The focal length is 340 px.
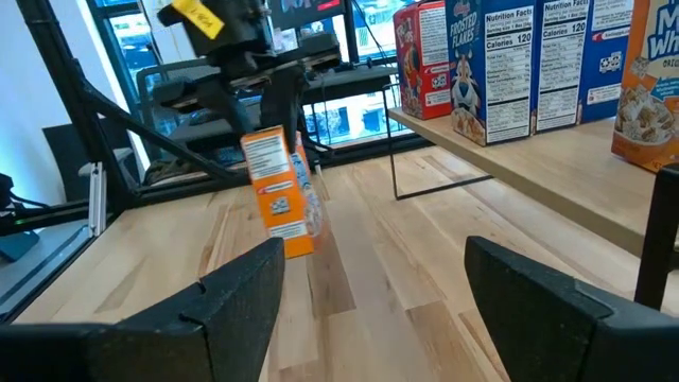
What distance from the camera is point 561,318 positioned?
6.4cm

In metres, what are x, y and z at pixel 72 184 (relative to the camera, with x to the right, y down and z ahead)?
(-2.732, -0.070, 3.394)

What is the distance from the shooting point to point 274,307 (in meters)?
0.095

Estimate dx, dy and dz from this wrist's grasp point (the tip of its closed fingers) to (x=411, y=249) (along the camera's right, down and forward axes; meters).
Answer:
(0.070, 0.054, 0.318)

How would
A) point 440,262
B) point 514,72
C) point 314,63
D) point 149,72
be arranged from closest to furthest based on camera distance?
point 514,72, point 314,63, point 440,262, point 149,72

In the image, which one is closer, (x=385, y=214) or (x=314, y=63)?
(x=314, y=63)

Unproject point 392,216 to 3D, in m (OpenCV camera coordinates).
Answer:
(0.068, 0.038, 0.510)

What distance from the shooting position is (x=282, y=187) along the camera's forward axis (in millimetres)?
314

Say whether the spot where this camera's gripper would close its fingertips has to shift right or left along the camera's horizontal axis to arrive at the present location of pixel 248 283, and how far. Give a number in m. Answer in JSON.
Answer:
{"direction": "left", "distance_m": 0.033}

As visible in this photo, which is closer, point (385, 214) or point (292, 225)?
point (292, 225)

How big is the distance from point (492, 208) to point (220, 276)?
47.2 cm

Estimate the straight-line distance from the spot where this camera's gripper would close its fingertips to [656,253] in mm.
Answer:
124

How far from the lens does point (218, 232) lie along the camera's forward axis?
0.553m

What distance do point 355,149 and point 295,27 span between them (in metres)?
0.777

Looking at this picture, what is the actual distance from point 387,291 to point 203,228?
0.360 m

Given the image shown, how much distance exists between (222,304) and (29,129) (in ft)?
14.122

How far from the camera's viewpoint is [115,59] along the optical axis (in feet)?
10.529

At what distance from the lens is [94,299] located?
17.00 inches

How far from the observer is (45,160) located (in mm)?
3258

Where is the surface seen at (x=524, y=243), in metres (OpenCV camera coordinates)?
(0.208, 0.061, 0.399)

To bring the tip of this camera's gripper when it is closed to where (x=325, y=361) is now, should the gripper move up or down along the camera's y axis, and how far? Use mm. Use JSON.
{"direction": "down", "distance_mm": 127}

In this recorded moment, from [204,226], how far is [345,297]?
1.079 ft

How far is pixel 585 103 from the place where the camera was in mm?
289

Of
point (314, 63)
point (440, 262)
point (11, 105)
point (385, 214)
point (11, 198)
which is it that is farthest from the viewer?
point (11, 105)

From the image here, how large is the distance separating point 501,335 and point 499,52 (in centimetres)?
23.3

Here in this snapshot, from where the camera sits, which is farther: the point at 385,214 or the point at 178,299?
the point at 385,214

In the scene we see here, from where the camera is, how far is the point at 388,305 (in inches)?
13.52
